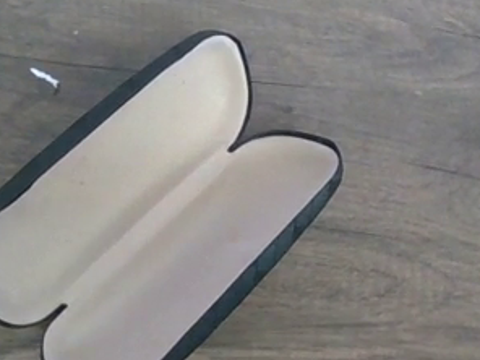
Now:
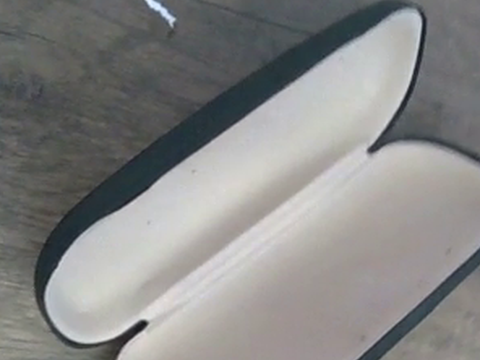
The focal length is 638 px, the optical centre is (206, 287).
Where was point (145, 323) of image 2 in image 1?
[65, 305]
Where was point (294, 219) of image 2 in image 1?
[175, 211]
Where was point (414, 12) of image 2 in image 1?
[224, 36]
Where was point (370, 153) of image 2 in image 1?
[231, 150]
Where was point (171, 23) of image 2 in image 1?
[55, 85]
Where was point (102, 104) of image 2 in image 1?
[10, 151]
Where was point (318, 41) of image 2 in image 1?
[149, 69]
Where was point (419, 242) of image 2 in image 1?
[267, 205]
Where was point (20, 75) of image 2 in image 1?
out of view
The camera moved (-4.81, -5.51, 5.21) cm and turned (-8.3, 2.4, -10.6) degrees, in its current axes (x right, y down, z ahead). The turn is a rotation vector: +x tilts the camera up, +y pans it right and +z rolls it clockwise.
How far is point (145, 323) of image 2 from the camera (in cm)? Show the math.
Match in image 1: (65, 305)
Lens distortion: small
With the camera's turn undone = (65, 305) rotated by (8.3, -2.4, 10.6) degrees = (43, 183)
Disparity in y = 183 - 323 = -140 px
Pixels from centre = 183 - 287 = -104 px
Depth = (focal length * move down - pixels from centre * move ahead) / disparity = (638 * (-5.51) - (-104) * 5.21) / (-140) = (-3515.38 - (-541.84)) / (-140) = -2973.54 / (-140) = 21.2 cm
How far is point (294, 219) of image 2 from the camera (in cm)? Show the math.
Match in image 1: (175, 211)
Lens distortion: small
With the camera's turn undone = (175, 211) rotated by (8.3, -2.4, 10.6) degrees = (171, 108)
Disparity in x = 171 - 294 = -123 px
Pixels from centre = 171 - 206 = -35 px
Depth = (focal length * move right - pixels from centre * move ahead) / disparity = (638 * (-4.81) - (-35) * 5.21) / (-123) = (-3068.78 - (-182.35)) / (-123) = -2886.43 / (-123) = 23.5 cm
